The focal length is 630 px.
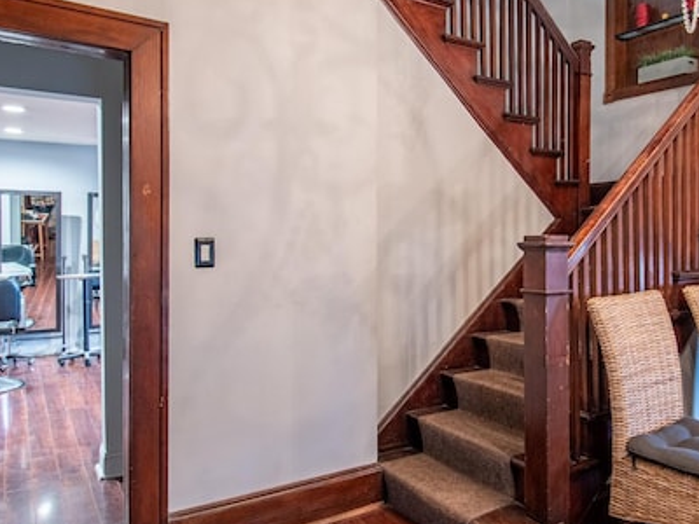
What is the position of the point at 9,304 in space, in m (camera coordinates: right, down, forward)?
(-3.13, 0.39, 6.28)

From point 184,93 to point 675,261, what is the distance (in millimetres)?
2414

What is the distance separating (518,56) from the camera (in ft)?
12.9

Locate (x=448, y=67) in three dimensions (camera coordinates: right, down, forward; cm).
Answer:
(58, -113, 356)

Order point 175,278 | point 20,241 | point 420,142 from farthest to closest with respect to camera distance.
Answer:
point 20,241 > point 420,142 > point 175,278

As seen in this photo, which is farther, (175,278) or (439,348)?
(439,348)

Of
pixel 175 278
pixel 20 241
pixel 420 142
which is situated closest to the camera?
pixel 175 278

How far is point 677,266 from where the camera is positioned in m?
2.97

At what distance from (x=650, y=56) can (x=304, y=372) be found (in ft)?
11.5

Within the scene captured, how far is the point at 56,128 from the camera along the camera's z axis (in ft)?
23.8

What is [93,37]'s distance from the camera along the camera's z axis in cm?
246

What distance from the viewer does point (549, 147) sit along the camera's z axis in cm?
403

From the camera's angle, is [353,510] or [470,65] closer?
[353,510]

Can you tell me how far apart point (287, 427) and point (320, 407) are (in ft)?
0.58

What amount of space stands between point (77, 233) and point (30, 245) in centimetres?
53

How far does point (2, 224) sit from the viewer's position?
26.5 feet

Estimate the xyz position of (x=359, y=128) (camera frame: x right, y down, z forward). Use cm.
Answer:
(5, -65, 303)

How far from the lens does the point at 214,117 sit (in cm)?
268

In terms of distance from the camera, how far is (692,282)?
304 cm

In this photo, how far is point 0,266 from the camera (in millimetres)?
8081

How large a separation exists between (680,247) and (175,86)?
8.13 feet

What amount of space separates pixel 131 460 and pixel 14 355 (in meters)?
5.32

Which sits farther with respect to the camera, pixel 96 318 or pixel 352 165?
pixel 96 318
